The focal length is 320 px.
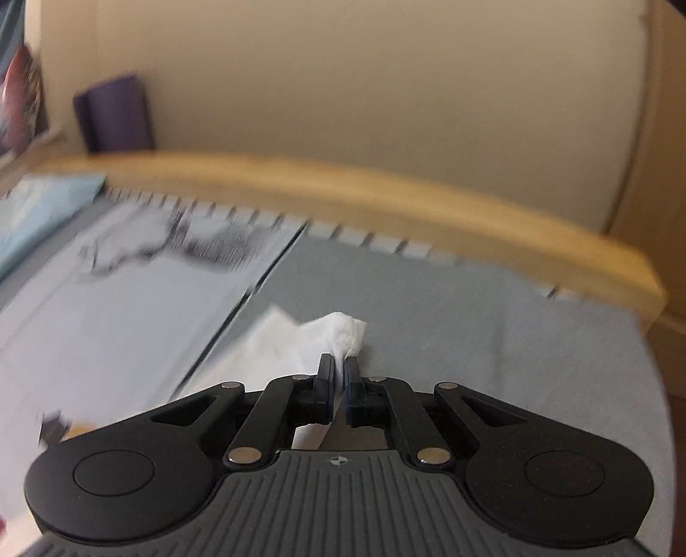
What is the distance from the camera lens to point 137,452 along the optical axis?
0.167ft

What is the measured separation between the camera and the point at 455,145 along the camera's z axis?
602 mm

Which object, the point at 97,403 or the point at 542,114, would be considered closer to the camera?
the point at 97,403

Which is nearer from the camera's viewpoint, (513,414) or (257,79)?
(513,414)

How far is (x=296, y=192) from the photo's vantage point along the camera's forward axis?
0.336m

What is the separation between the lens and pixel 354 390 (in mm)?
100

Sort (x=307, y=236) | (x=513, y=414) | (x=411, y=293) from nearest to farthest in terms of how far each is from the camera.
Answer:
(x=513, y=414) → (x=411, y=293) → (x=307, y=236)

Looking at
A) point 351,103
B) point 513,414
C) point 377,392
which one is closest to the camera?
point 513,414

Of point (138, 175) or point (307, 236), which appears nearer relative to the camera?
point (307, 236)

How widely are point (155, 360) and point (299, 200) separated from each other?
0.719 ft

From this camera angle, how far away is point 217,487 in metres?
0.047

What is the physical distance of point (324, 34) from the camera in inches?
20.89

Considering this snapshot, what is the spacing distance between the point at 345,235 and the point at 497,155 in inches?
18.65

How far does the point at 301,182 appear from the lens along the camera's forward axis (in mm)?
335

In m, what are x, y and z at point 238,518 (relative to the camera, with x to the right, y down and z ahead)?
(-0.016, 0.037, 0.040)

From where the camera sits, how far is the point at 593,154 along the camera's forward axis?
0.487 m

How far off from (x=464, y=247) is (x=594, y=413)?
0.195 meters

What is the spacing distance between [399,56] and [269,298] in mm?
575

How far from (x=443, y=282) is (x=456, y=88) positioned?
19.47 inches

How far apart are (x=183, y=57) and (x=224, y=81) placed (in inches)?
6.59

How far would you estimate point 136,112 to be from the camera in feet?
2.387

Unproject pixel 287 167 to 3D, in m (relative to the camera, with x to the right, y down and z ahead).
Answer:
(-0.064, -0.146, 0.367)

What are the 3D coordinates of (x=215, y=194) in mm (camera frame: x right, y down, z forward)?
(-158, -118, 374)
